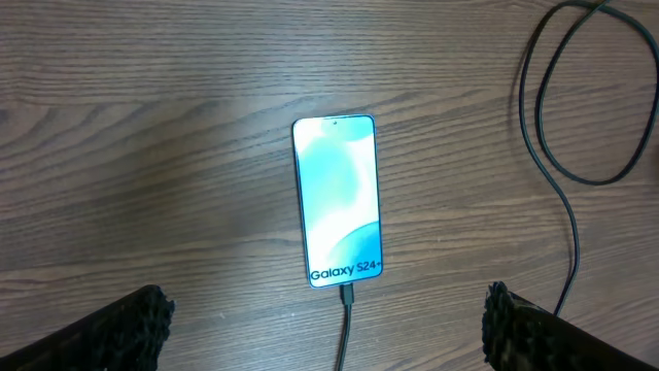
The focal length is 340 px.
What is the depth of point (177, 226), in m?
0.286
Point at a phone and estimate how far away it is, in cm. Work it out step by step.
Pixel: (333, 139)
Endpoints: (332, 116), (344, 283)
Size in the image = √((344 − 332)² + (283 − 116)²) = 167 px
Actual size ≈ 15.8 cm
Distance from the camera = focal length × actual size / size in the image = 340 × 15.8 / 167 = 32.2 cm
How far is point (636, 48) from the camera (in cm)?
38.6
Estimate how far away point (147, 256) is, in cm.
28.3
